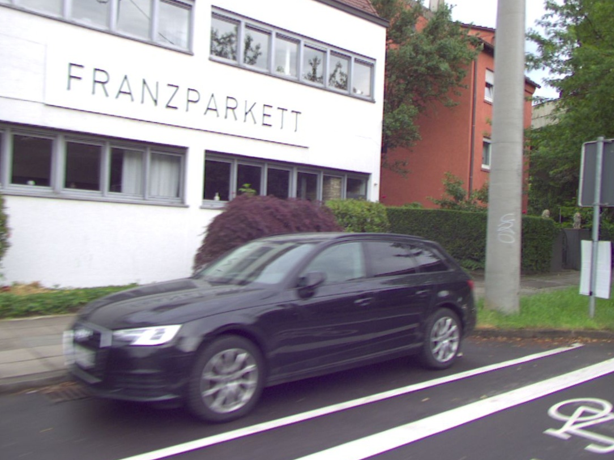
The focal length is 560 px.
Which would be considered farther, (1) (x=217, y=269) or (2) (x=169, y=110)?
(2) (x=169, y=110)

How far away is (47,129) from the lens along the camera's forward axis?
12567mm

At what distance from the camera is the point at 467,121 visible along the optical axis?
23202mm

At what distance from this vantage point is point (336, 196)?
16037mm

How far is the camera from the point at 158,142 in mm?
14383

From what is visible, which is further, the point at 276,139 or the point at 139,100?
the point at 276,139

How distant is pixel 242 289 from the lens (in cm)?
469

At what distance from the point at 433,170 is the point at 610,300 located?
47.8ft

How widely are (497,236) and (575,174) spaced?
16550 mm

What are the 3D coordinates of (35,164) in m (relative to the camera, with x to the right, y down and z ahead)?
(-8.92, -2.06, 17.94)

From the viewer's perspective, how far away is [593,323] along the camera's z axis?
8.32 m

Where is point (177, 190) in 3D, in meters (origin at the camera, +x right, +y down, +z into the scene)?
(-3.59, -1.05, 15.26)

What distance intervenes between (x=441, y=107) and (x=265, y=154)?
10.5 metres

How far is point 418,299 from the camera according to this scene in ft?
18.6

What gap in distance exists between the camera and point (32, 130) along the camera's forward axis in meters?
12.3

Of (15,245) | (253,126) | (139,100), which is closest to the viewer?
(15,245)

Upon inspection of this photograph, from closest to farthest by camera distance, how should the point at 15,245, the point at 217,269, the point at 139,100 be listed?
the point at 217,269 → the point at 15,245 → the point at 139,100

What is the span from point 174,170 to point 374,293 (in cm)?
1095

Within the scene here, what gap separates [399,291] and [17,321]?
4977 millimetres

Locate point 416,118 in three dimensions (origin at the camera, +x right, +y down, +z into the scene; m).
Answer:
(4.72, -4.68, 24.78)

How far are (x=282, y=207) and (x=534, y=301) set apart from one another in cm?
500

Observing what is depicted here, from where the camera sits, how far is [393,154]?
25.5 metres

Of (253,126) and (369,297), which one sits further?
(253,126)
